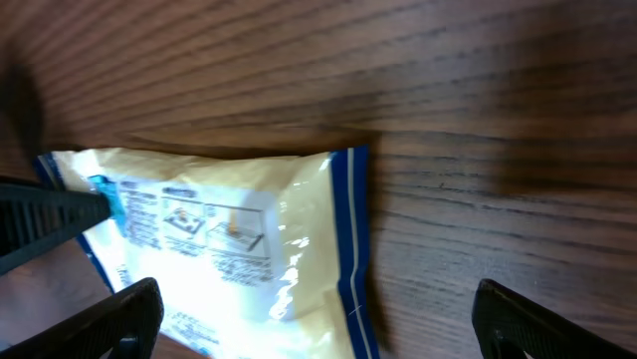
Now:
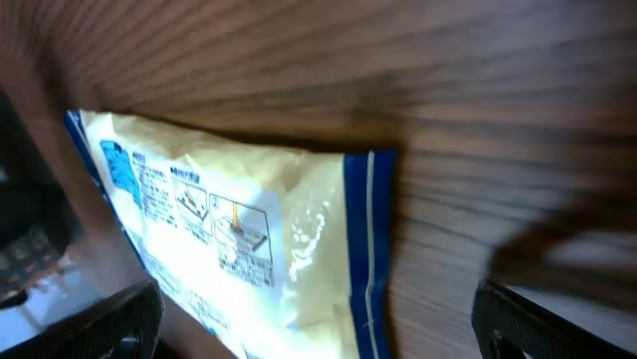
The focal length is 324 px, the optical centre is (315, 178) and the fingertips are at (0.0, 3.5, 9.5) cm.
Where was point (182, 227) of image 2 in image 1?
[167, 247]
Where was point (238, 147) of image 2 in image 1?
[232, 162]
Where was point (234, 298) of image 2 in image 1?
[229, 306]
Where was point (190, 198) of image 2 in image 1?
[181, 215]
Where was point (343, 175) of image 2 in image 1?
[330, 167]
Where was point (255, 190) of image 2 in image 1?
[250, 194]
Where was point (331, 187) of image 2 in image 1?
[320, 180]
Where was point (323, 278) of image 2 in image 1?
[316, 266]
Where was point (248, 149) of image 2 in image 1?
[242, 162]
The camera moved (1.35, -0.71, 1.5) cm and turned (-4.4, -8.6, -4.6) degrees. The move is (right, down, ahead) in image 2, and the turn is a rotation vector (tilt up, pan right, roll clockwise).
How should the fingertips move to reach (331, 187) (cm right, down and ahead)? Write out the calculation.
Match in image 1: (320, 180)
Lens distortion: small
Without the rotation = (320, 180) rotated by (4.4, 8.6, 4.6) degrees = (370, 157)
Parallax in x = 370 − 331 = 39 px
Pixels from centre = 370 − 315 = 55 px
Depth = (focal length × move right − pixels from centre × move ahead) ÷ parallax = (324 × 1.35 − 55 × 1.5) ÷ 39 = (437.4 − 82.5) ÷ 39 = 354.9 ÷ 39 = 9.1 cm
Right of the camera = (x − centre x) × depth ÷ focal length = (331 − 315) × 9.1 ÷ 324 = 0.4 cm
Down from the camera = (y − centre y) × depth ÷ focal length = (187 − 178) × 9.1 ÷ 324 = 0.3 cm
Offset = (right, down, depth) − fingertips = (0.4, 0.3, 9.1) − (0.0, 3.5, 9.5) = (0.4, -3.2, -0.4) cm
Is that point where the fingertips would close? no
